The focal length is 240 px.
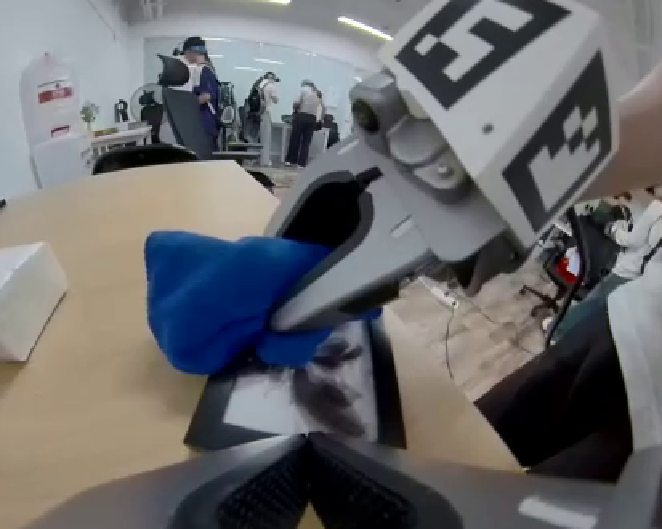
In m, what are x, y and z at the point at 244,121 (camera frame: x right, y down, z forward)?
(-1.297, -2.370, 3.599)

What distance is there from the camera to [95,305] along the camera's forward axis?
0.457 feet

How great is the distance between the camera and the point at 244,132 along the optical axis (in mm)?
3641

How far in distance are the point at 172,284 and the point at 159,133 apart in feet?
10.821

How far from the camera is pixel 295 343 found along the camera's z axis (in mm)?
130

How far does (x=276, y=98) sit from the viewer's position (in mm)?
3752

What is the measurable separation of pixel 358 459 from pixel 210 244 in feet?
0.389

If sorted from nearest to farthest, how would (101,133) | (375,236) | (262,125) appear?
(375,236) < (101,133) < (262,125)

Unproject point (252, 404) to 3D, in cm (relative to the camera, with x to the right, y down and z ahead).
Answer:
(-4.0, 7.3, 10.6)

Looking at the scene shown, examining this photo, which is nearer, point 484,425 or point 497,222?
point 497,222

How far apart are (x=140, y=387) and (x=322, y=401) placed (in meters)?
0.110

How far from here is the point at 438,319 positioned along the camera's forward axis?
1.312 metres

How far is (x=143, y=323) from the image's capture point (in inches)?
5.50

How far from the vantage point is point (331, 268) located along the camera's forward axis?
0.116m

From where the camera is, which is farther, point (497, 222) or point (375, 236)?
point (375, 236)

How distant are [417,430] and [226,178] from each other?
519 mm

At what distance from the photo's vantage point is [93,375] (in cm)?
9.4

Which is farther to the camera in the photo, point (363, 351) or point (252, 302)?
point (363, 351)

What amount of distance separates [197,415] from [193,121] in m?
1.563

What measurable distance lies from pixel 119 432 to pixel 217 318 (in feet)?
0.278

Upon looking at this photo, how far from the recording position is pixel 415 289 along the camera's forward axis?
1517 millimetres

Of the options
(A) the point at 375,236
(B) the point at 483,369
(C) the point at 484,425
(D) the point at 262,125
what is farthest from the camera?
(D) the point at 262,125

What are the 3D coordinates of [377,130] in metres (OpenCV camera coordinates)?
(0.022, -0.061, 0.108)
